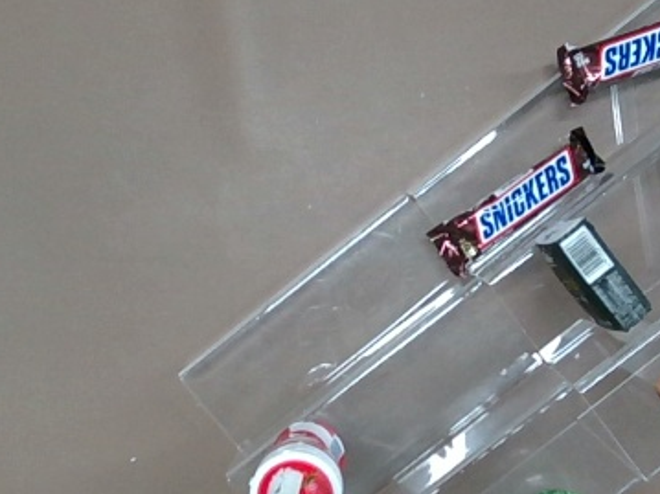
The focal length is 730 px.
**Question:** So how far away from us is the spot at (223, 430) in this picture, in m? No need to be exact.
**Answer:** 0.60 meters

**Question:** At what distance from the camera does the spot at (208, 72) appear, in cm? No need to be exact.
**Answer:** 60 centimeters

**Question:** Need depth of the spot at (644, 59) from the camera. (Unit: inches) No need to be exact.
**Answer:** 21 inches

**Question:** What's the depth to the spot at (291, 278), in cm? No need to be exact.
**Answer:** 59 centimeters

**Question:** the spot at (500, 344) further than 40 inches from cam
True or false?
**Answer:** false

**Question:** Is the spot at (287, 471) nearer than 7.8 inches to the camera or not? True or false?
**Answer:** false

